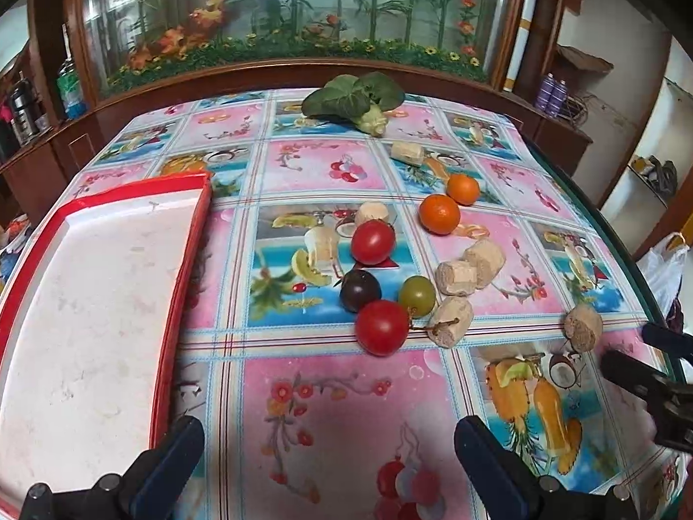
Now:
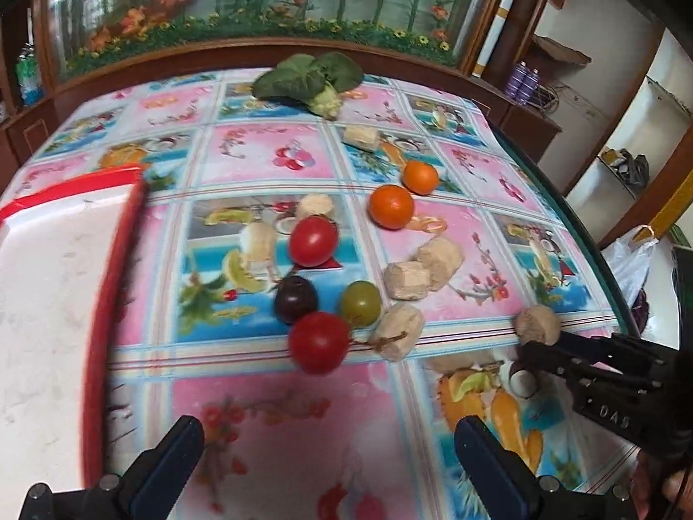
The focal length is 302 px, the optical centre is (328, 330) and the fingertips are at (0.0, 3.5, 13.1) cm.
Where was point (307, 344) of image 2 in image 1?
[371, 328]
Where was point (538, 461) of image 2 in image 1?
[577, 448]
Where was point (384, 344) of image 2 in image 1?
[438, 329]
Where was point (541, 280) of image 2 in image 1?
[576, 282]
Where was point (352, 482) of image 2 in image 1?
[409, 456]
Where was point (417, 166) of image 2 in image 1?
[459, 179]
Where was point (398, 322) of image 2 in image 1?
[450, 311]
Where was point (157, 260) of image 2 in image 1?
[227, 256]
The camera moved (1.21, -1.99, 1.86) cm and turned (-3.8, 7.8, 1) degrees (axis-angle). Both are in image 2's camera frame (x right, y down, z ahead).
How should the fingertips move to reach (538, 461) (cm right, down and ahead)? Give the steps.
In image 1: (577, 448)
Lens distortion: large, but it has little effect on this depth
Without the rotation = (577, 448) rotated by (3.8, -7.8, -1) degrees = (512, 412)
Parallax in y = 412 - 461 = -49 px
Pixels from centre = 412 - 330 = 82 px
Depth = (focal length * move down - pixels from centre * move ahead) / parallax = (302 * (-1.99) - 82 * 1.86) / (-49) = (-600.98 - 152.52) / (-49) = -753.5 / (-49) = 15.4 cm
Right of the camera: about 14.2 cm
Down from the camera: about 8.9 cm
Offset = (right, down, depth) - fingertips = (14.2, 8.9, 15.4) - (0.0, 3.5, 13.1) = (14.2, 5.4, 2.3) cm
Is that point where the fingertips would close? no
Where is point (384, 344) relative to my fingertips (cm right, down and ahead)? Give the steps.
In image 1: (438, 329)
Lens distortion: small
Without the rotation = (438, 329) rotated by (3.8, -7.8, -1) degrees = (393, 308)
Parallax in y = 308 - 344 = -36 px
Pixels from centre = 308 - 330 = -22 px
Depth = (focal length * move down - pixels from centre * move ahead) / parallax = (302 * (-1.99) - (-22) * 1.86) / (-36) = (-600.98 - (-40.92)) / (-36) = -560.06 / (-36) = 15.6 cm
Right of the camera = (x - centre x) * depth / focal length = (384 - 328) * 15.6 / 302 = 2.9 cm
Down from the camera = (y - centre y) * depth / focal length = (344 - 330) * 15.6 / 302 = 0.7 cm
Offset = (right, down, depth) - fingertips = (2.9, 0.7, 15.6) - (0.0, 3.5, 13.1) = (2.9, -2.8, 2.5) cm
Is that point where the fingertips would close? no
